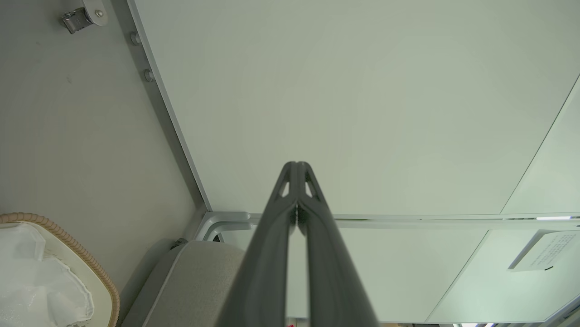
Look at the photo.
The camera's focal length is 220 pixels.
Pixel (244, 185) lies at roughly 78.9 centimeters from the camera.
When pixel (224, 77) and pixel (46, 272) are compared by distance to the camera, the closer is pixel (46, 272).
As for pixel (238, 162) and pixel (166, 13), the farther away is pixel (238, 162).
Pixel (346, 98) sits 57.1 centimeters from the camera.
